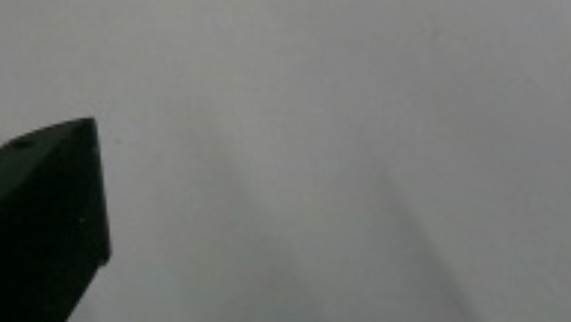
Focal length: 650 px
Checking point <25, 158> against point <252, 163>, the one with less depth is point <25, 158>.
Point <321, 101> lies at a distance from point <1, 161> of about 8.4 cm.
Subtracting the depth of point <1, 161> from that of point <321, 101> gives 7.1 cm.
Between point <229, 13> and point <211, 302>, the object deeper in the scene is point <229, 13>.
